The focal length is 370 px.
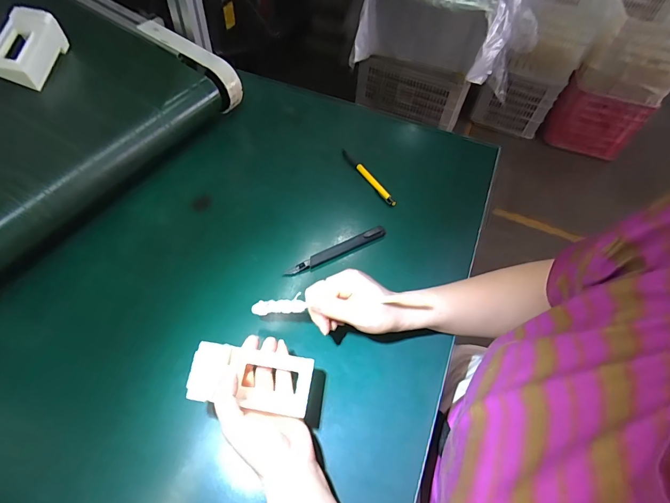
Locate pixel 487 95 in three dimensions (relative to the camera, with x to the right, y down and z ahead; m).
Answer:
(0.723, -0.741, 1.738)

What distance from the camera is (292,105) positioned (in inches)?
27.29

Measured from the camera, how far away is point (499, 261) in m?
1.58

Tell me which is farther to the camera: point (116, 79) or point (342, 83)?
point (342, 83)

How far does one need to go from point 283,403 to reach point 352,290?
0.14m

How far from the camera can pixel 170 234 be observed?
1.749 ft

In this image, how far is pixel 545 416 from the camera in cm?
24.5

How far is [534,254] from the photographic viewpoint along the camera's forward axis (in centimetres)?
157.0

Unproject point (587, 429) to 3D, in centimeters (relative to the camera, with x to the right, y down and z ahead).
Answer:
(15.1, 10.6, 21.9)

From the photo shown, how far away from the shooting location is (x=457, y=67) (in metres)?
1.60

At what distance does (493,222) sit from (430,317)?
1346mm

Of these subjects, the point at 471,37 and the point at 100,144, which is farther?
the point at 471,37

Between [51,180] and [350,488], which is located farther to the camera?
[51,180]

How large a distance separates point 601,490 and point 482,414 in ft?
0.33

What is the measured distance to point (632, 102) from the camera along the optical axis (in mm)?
1582

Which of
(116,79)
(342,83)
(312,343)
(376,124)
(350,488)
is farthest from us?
(342,83)

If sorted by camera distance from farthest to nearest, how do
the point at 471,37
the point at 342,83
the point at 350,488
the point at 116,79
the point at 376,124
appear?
the point at 342,83
the point at 471,37
the point at 376,124
the point at 116,79
the point at 350,488

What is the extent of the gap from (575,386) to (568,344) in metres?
0.03

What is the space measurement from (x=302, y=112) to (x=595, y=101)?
162.5cm

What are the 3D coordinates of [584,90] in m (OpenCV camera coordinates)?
(1.119, -0.720, 1.639)

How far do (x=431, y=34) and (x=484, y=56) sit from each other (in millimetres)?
235

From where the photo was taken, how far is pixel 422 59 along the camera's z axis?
1.61 metres

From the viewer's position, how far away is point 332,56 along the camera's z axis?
2.38 metres
